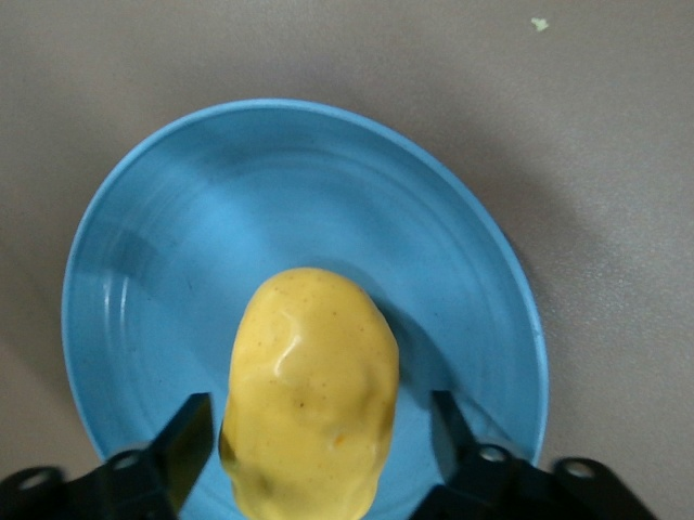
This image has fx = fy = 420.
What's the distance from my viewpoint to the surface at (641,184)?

It's about 133 mm away.

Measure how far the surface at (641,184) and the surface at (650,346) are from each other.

~53 mm

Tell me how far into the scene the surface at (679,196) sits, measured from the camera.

It's about 130 mm away.

